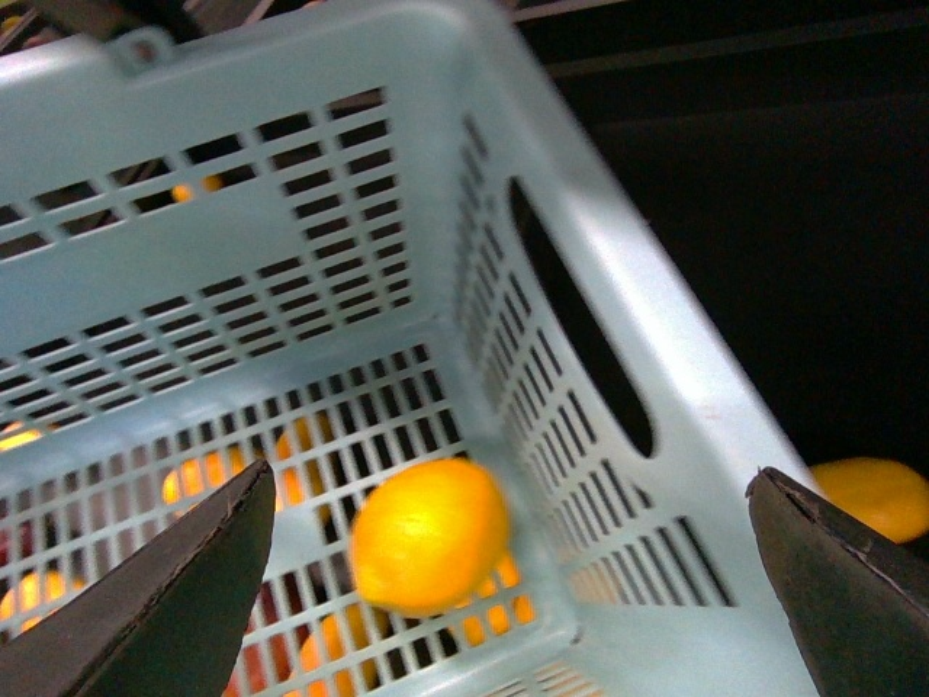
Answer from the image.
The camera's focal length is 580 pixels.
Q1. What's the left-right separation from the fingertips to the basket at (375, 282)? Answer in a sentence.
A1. For the fingers to line up with the basket, the hand should shift 5.7 cm left.

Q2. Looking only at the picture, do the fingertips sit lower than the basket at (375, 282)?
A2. Yes.

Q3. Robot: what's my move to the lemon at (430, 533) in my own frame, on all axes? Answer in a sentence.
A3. The three-part move needed to put the fingertips on the lemon at (430, 533) is 2.4 cm left, 13.0 cm down and 11.0 cm forward.

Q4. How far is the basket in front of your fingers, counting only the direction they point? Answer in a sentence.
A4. Looking down the gripper's axis, the fingertips are behind the basket by 21.5 cm.

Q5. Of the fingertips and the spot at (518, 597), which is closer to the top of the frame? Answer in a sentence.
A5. The fingertips are nearer the top of the frame than the spot at (518, 597).

